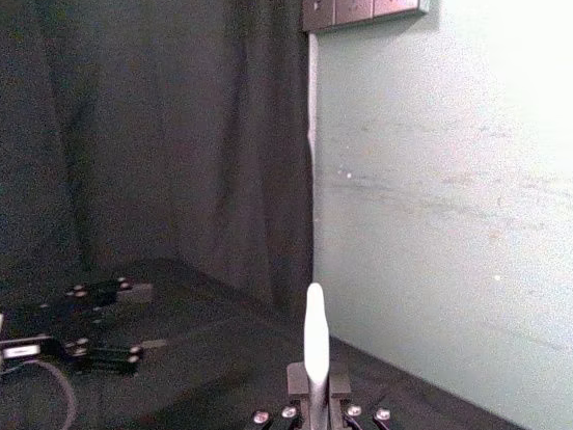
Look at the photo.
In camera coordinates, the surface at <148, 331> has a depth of 57.9 cm.
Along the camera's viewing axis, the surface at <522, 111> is 61.9 cm out.
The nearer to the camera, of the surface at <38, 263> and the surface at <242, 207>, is the surface at <38, 263>.
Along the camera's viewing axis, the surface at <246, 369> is 49.3 cm out.
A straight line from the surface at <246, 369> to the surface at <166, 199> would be 47.3 cm long.
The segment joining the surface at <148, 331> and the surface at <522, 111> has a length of 64.5 cm.
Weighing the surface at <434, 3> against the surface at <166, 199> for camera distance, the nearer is the surface at <434, 3>.
